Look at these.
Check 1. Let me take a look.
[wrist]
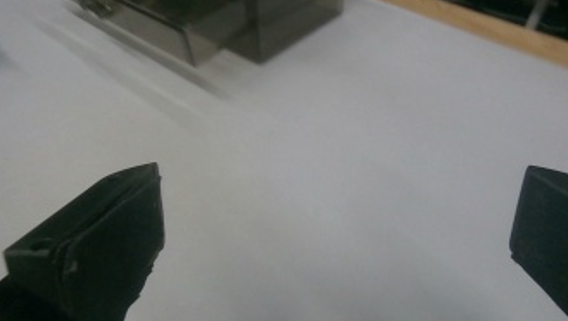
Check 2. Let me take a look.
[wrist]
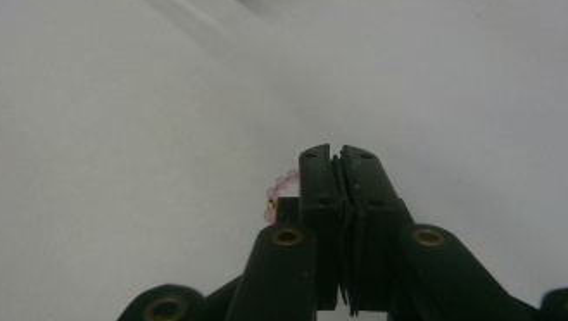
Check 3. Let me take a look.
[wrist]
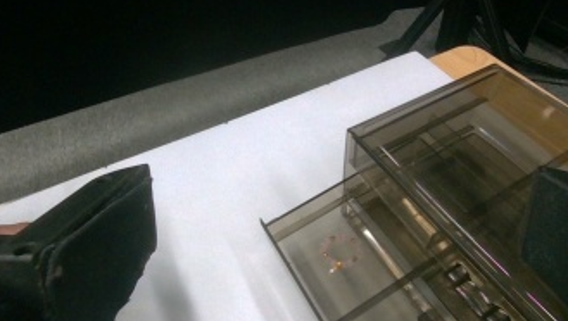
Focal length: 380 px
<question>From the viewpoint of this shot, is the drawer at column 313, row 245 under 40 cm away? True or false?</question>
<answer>true</answer>
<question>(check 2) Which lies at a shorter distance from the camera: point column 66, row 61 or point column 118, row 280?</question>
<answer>point column 118, row 280</answer>
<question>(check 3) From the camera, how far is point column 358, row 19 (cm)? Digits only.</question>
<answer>141.3</answer>
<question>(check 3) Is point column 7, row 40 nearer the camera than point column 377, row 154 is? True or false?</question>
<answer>false</answer>
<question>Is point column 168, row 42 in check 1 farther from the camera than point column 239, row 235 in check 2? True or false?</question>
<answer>true</answer>
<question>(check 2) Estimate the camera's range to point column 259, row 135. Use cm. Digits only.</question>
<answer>20.2</answer>
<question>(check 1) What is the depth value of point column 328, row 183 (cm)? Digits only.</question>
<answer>24.5</answer>
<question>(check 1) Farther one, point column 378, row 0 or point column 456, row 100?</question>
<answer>point column 378, row 0</answer>
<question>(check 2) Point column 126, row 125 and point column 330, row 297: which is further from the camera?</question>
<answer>point column 126, row 125</answer>
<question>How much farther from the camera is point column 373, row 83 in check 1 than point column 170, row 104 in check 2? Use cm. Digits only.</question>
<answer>10.8</answer>
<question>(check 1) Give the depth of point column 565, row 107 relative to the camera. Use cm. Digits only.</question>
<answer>29.2</answer>
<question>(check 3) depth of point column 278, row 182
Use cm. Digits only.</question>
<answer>34.7</answer>
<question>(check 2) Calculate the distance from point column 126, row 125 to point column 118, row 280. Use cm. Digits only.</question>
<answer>8.1</answer>
